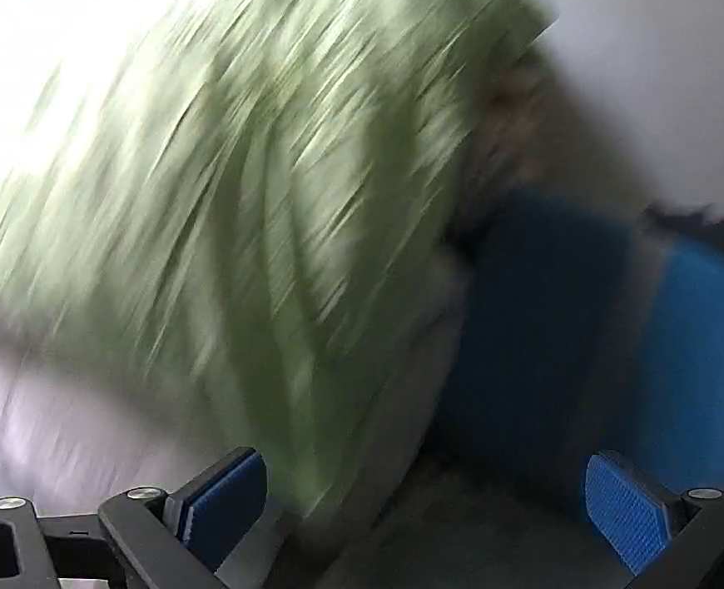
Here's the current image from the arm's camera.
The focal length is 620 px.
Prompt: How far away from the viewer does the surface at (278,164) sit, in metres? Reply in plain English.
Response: From the viewpoint of this photo, the surface at (278,164) is 0.34 metres away.

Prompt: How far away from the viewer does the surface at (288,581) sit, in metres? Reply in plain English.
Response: From the viewpoint of this photo, the surface at (288,581) is 0.46 metres away.

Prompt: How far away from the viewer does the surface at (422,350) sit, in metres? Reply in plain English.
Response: From the viewpoint of this photo, the surface at (422,350) is 0.59 metres away.

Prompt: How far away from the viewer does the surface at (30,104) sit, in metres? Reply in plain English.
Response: From the viewpoint of this photo, the surface at (30,104) is 0.38 metres away.

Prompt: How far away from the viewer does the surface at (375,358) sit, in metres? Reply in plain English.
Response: From the viewpoint of this photo, the surface at (375,358) is 0.37 metres away.

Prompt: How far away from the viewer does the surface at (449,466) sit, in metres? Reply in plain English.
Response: From the viewpoint of this photo, the surface at (449,466) is 0.64 metres away.

